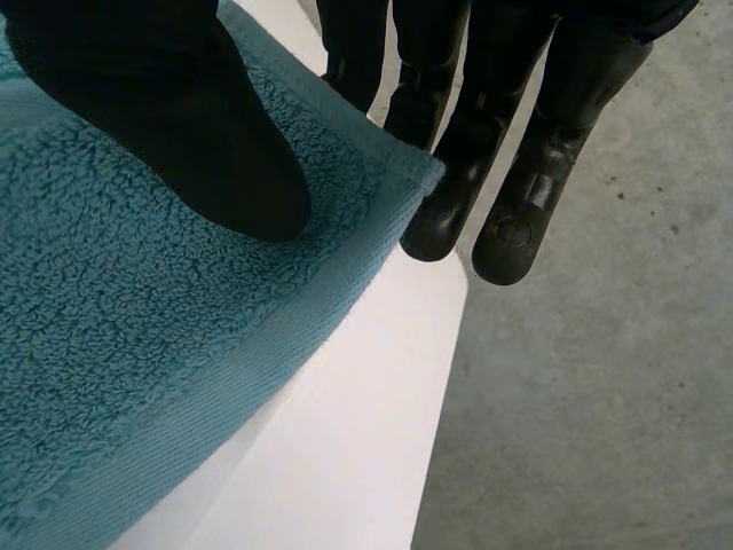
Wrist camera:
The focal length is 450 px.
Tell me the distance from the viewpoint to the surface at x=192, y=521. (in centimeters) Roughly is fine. Somewhere near 17 cm.
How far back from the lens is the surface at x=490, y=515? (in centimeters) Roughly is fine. The camera is 81 cm from the surface at x=490, y=515.
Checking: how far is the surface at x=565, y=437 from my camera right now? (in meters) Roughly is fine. The camera is 0.70 m from the surface at x=565, y=437.
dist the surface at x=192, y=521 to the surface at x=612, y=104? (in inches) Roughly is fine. Roughly 22 in.
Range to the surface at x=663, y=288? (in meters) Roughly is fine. Roughly 0.56 m from the viewpoint.
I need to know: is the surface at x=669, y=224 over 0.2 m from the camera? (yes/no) Yes.
